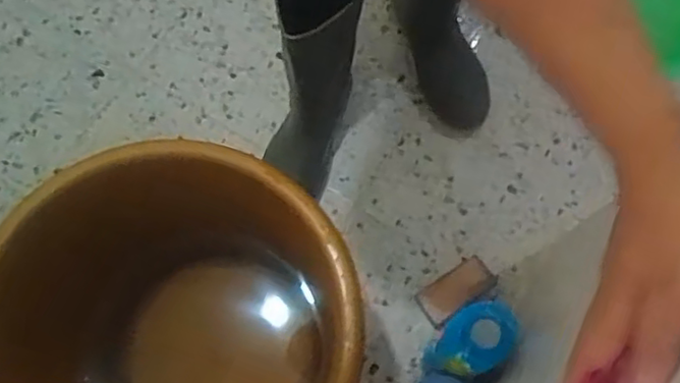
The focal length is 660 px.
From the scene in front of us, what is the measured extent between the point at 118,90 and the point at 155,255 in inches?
13.23

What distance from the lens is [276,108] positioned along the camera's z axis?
3.206ft

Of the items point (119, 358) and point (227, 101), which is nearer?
point (119, 358)

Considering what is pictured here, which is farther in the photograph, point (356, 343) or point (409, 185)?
point (409, 185)

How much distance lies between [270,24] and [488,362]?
1.980ft

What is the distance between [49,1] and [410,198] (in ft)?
2.074

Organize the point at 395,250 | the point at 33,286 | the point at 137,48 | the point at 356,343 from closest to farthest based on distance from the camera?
the point at 356,343
the point at 33,286
the point at 395,250
the point at 137,48

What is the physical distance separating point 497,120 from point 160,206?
50.0 cm

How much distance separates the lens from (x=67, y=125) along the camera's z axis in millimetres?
969

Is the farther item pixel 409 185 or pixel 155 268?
pixel 409 185

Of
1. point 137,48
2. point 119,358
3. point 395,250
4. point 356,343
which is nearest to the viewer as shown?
point 356,343

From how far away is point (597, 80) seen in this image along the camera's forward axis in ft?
1.047

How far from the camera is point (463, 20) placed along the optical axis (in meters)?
0.965

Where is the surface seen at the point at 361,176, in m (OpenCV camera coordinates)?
(0.031, -0.021, 0.945)

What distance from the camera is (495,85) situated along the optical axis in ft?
3.176

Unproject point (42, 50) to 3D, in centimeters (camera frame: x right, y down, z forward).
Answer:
(-45.0, -21.3, 99.3)

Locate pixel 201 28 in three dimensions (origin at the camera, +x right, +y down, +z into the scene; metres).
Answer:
(-0.213, -0.251, 1.008)

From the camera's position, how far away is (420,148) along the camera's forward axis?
95.1cm

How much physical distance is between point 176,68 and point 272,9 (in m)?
0.173

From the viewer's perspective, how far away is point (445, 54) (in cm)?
97.3

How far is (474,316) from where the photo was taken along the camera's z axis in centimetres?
68.7

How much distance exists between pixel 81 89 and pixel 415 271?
1.839ft

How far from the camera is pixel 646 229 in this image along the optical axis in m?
0.313
